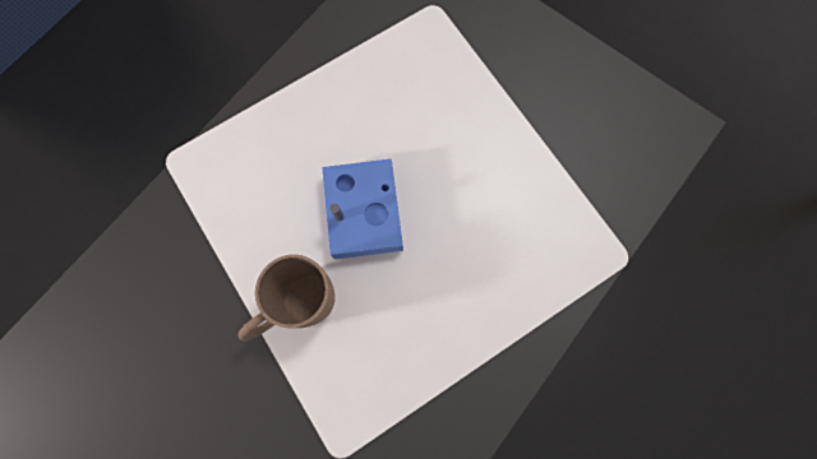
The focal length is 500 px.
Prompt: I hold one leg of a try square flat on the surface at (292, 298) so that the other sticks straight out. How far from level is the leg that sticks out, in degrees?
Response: 90 degrees

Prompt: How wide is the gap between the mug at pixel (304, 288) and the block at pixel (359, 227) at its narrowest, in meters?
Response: 0.02 m

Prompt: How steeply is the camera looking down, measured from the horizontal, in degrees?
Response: 77 degrees

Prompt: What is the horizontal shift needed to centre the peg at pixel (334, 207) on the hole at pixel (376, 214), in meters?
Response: 0.04 m

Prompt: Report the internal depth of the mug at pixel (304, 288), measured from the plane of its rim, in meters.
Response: 0.09 m

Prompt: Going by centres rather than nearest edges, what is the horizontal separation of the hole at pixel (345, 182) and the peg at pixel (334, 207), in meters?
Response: 0.04 m

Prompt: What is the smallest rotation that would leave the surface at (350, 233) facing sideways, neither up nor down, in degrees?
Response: 90 degrees

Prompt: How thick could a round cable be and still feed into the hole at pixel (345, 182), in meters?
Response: 0.02 m

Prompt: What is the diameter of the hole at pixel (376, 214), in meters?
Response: 0.03 m

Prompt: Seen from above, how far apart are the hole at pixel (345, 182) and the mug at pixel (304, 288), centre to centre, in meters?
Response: 0.14 m

